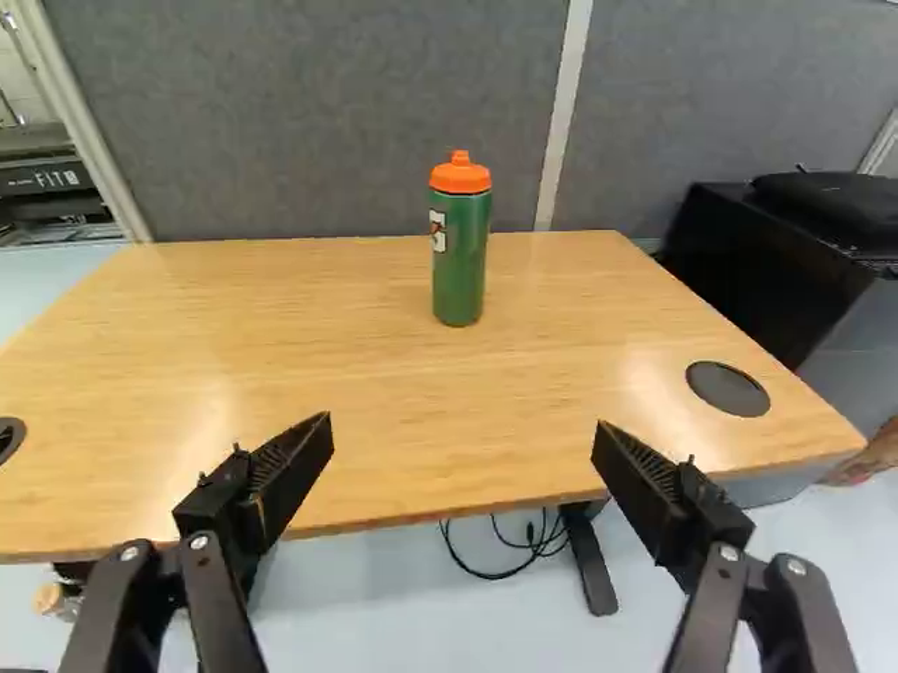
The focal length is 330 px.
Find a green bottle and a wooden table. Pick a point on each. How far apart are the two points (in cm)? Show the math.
Green bottle: pixel (460, 267), depth ≈ 42.1 cm
Wooden table: pixel (310, 365), depth ≈ 41.3 cm
Difference in the image plane ≈ 22.4 cm
Depth difference = 42.1 - 41.3 = 0.8 cm
Straight-line distance = √(difference in the image plane² + depth difference²) = √(22.4² + 0.8²) = 22.4 cm
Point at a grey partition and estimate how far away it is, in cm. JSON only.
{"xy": [350, 114], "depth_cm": 60.1}
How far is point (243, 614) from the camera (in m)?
0.084
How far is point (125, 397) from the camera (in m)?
0.363
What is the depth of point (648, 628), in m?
0.788
